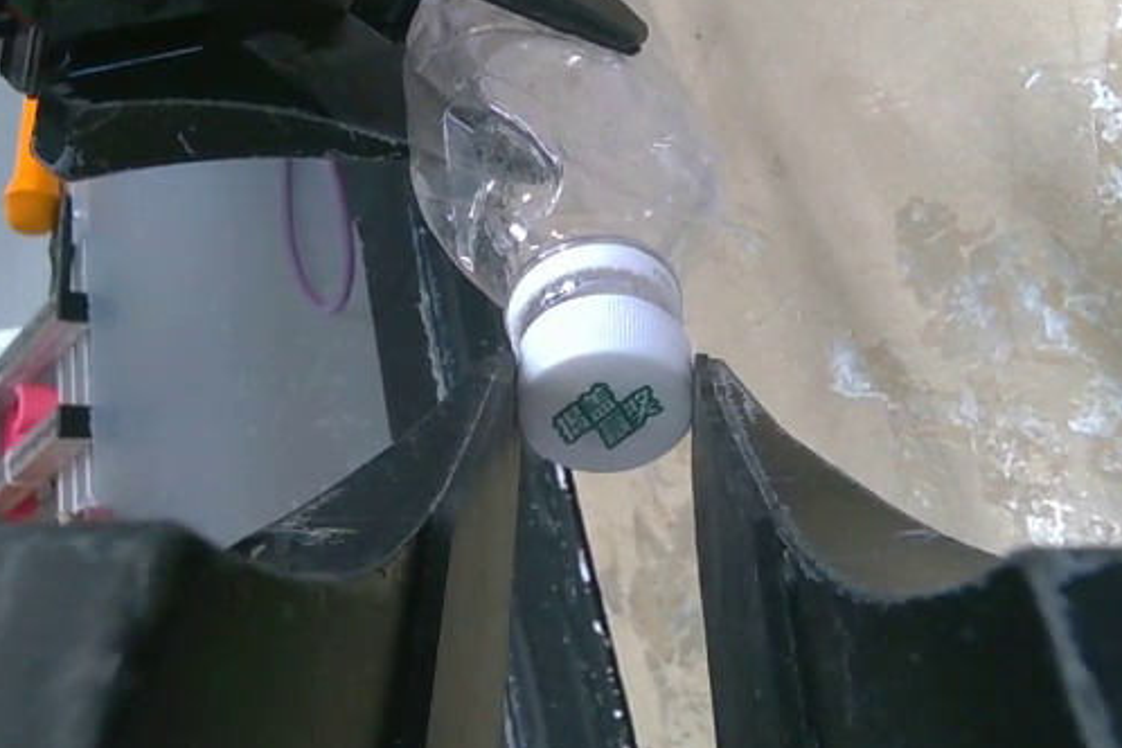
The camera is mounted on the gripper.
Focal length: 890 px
Give me the width of the labelled bottle @ (562, 154), please. Answer: It's about 5.9 cm across.
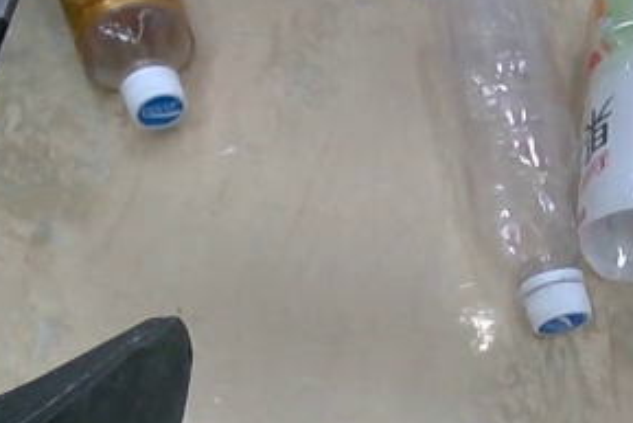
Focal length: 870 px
Give me the width of the white cap @ (553, 296), please. Answer: It's about 3.0 cm across.
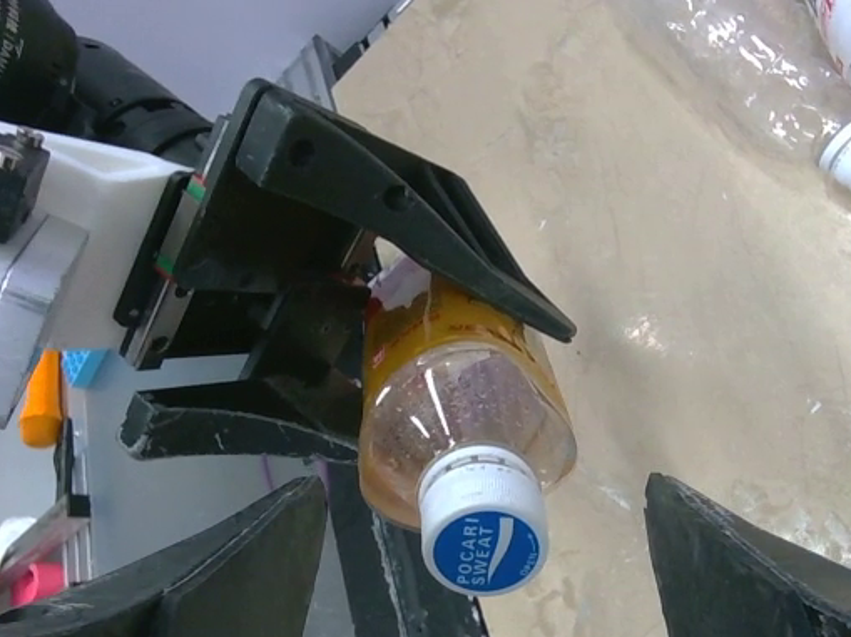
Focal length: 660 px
Give me the width of the blue label @ (487, 550), please. Answer: It's about 2.4 cm across.
